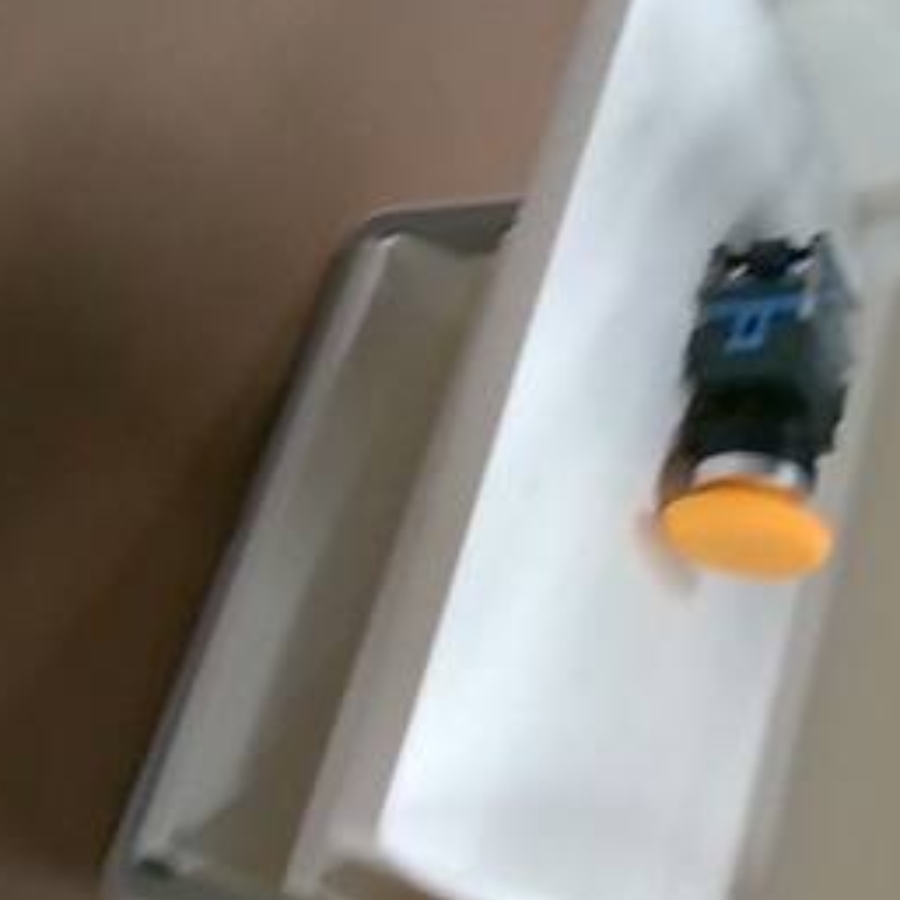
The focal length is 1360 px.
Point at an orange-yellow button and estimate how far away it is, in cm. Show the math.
Position in the image: (737, 527)
Endpoints: (663, 527), (828, 527)
Size in the image = 828 - 663 = 165 px
Actual size ~ 3.9 cm
Distance = focal length * actual size / size in the image = 1360 * 3.9 / 165 = 32.1 cm
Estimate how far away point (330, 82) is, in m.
0.53
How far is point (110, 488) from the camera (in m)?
0.45
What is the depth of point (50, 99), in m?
0.42
